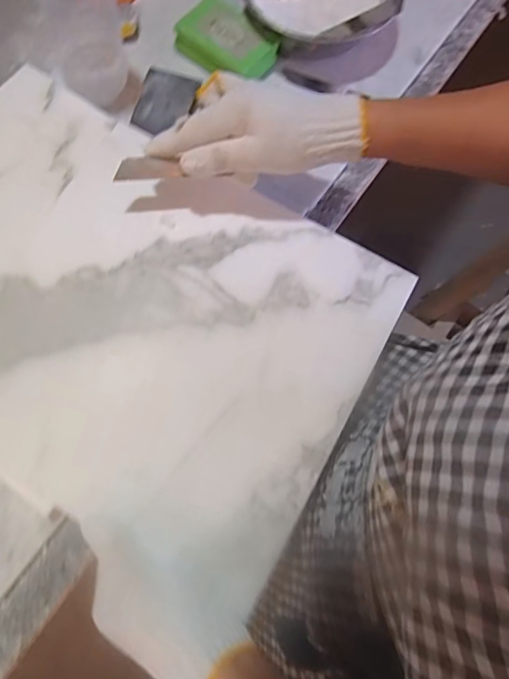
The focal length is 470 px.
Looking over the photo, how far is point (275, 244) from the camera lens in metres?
0.406

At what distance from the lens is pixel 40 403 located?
348mm

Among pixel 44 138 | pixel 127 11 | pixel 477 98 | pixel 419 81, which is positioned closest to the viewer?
pixel 477 98

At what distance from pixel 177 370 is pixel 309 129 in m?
0.205

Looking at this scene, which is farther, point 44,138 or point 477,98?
point 44,138

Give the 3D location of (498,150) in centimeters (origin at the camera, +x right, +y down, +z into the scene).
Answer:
(16.9, -13.4, 35.1)

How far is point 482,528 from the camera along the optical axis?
7.43 inches

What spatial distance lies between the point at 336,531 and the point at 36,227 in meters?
0.350

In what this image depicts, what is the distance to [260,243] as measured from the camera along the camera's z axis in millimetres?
404

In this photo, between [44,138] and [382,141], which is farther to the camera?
[44,138]

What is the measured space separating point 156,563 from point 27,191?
0.326 meters

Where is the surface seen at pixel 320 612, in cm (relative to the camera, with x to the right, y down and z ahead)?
(4.9, 21.5, 39.0)

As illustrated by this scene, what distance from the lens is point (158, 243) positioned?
0.390m

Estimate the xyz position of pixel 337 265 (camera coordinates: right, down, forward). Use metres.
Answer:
(0.067, -0.064, 0.406)

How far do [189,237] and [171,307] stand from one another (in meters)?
0.065

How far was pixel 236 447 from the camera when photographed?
14.13 inches

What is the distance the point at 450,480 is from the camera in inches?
8.25

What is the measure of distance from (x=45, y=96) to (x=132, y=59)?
136mm

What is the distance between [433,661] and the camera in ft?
0.656

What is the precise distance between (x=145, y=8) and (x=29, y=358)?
1.361ft

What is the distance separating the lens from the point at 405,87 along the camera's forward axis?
514 mm

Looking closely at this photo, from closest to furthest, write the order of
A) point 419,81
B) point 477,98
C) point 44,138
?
1. point 477,98
2. point 44,138
3. point 419,81

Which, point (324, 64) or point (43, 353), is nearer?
point (43, 353)
